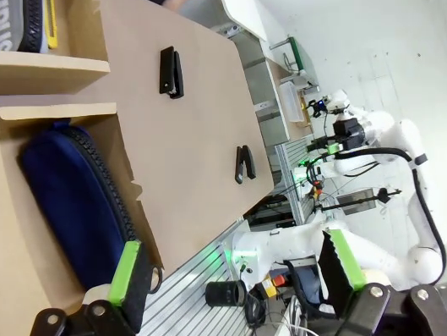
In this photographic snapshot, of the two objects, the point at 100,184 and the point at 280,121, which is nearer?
the point at 100,184

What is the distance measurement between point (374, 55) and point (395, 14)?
0.629 m

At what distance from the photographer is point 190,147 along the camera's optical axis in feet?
2.308

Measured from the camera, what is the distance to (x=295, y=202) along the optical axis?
6.358 ft

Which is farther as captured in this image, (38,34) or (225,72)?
(225,72)

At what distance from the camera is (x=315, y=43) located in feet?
11.318

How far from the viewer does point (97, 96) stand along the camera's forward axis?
1.556ft

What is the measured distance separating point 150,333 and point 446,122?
3.620 meters

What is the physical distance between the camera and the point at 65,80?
36.1 centimetres

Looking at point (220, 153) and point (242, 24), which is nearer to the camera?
point (220, 153)

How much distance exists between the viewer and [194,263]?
848 millimetres

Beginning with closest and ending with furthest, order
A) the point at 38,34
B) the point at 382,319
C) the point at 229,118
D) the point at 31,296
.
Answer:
the point at 382,319, the point at 31,296, the point at 38,34, the point at 229,118

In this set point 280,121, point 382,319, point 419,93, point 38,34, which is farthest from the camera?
point 419,93

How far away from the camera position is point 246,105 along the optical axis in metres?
1.092

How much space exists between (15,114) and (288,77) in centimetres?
224.9

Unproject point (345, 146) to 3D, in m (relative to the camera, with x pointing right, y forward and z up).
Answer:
(0.351, 0.829, 0.062)

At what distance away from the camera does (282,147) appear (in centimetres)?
196.8

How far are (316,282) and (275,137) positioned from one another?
1.111 metres

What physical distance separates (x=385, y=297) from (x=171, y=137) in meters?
0.594

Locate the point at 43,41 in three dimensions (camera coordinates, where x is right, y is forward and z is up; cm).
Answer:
(-21.0, 29.4, 14.7)

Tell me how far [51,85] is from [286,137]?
180.3 cm

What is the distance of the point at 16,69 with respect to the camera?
10.85 inches

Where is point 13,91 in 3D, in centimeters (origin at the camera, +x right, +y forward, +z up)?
(-27.6, 32.7, 10.0)
